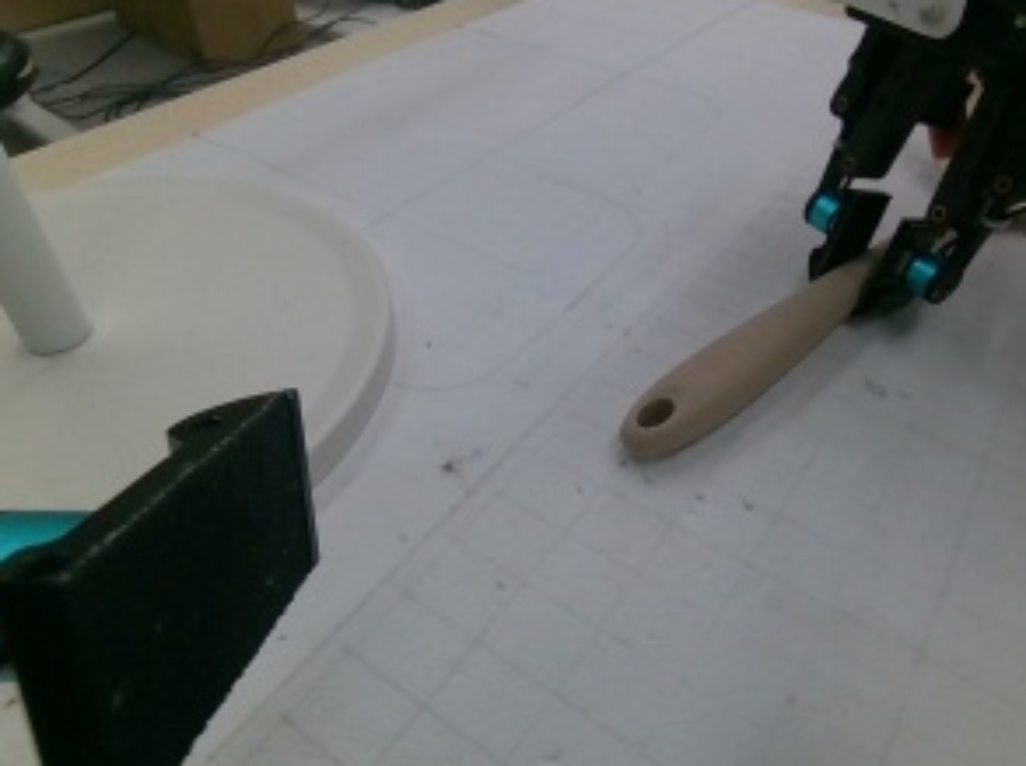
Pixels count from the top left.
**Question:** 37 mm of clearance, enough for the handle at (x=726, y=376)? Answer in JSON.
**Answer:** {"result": true}

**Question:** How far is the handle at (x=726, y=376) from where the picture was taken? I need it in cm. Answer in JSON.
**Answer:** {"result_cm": 23.8}

